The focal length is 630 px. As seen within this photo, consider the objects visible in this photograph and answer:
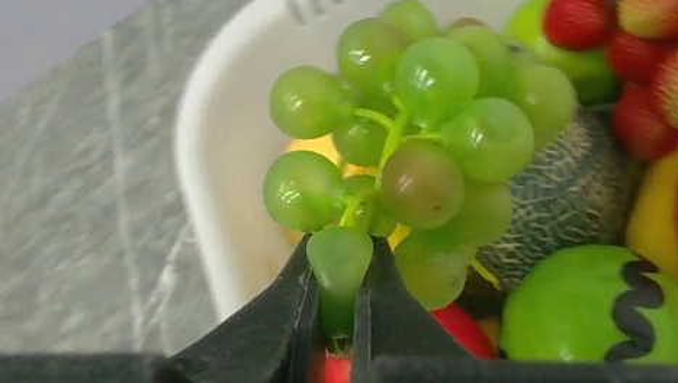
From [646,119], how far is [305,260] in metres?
0.24

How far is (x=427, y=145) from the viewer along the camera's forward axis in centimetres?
13.5

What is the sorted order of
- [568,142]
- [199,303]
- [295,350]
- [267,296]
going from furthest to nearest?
[199,303], [568,142], [267,296], [295,350]

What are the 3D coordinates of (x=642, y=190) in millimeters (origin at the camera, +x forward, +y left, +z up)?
(303, -150, 0)

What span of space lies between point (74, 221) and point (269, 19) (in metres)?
0.27

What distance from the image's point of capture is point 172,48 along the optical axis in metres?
0.56

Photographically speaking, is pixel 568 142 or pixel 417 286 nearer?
pixel 417 286

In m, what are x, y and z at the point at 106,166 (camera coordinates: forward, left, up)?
(0.526, 0.190, 0.021)

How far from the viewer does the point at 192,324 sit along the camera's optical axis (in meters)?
0.44

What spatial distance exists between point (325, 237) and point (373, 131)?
3.3cm

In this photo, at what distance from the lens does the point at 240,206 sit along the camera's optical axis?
12.54 inches

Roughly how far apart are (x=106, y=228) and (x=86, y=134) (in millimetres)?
101

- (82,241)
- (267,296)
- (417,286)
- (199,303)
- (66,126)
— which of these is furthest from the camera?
(66,126)

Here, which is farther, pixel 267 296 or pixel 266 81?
pixel 266 81

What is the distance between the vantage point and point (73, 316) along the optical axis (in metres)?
0.47

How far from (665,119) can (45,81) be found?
53.3 cm

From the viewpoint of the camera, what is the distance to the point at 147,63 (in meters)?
0.56

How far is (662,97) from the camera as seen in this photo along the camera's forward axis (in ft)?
0.88

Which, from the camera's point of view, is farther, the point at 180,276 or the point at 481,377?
the point at 180,276

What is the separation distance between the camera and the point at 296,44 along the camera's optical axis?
344mm

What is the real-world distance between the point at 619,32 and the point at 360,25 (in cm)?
19.8

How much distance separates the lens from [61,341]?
18.33 inches

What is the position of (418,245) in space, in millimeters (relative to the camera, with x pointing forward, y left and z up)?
(141, -18, -12)
